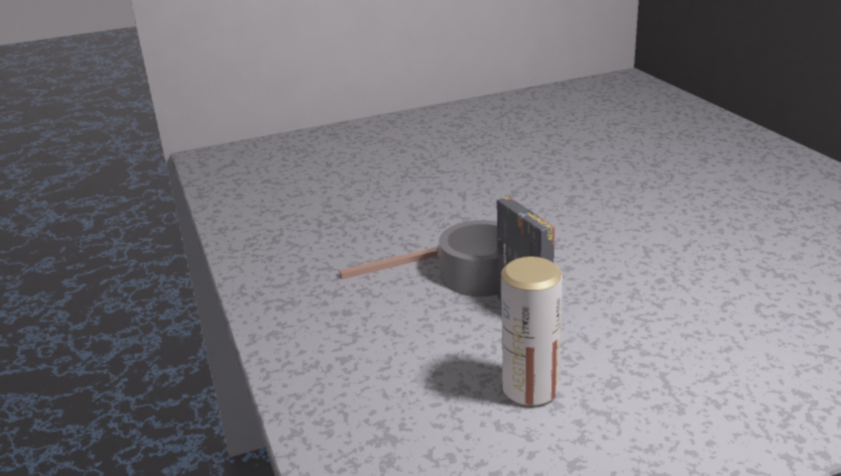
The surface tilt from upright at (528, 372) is 0°.
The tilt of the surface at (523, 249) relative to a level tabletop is 90°.
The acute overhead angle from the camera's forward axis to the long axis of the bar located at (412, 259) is 70°.
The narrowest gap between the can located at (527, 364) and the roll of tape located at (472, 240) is 0.145 m.
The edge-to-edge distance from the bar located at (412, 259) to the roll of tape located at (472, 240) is 0.022 m.
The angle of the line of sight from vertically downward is 61°.
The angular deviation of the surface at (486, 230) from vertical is 0°.
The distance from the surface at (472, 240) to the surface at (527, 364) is 0.282 m.
